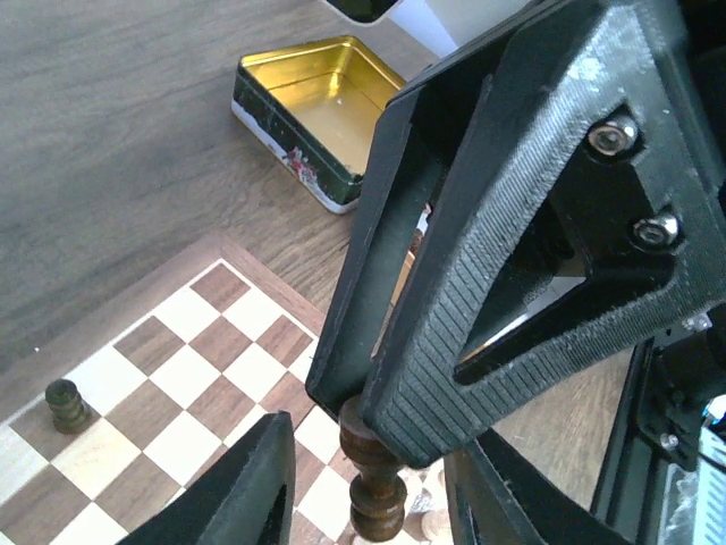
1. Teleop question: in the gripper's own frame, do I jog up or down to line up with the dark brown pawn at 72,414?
down
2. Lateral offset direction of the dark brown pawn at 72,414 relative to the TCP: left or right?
left
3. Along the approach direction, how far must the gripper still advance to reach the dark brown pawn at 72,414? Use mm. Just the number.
99
